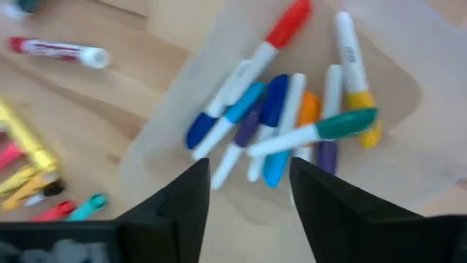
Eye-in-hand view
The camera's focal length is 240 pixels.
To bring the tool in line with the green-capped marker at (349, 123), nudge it right.
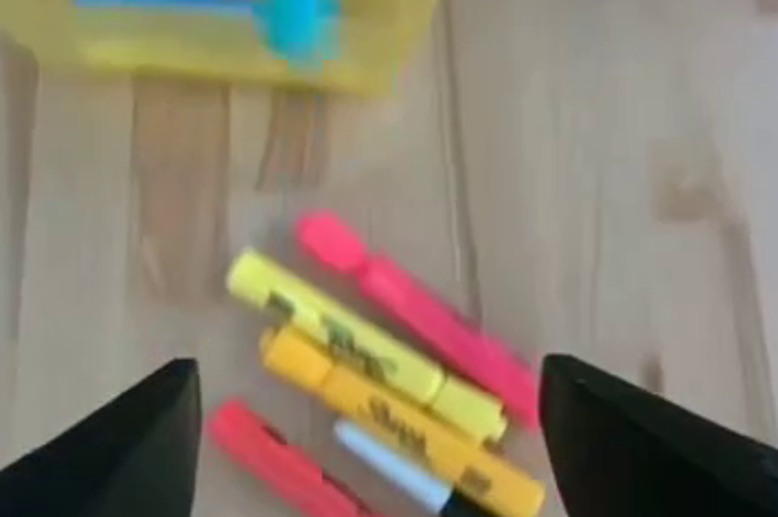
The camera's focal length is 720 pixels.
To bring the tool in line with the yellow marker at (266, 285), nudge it left.
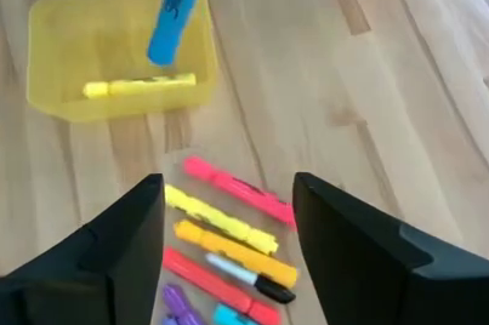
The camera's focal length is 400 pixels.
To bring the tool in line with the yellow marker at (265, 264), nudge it right.
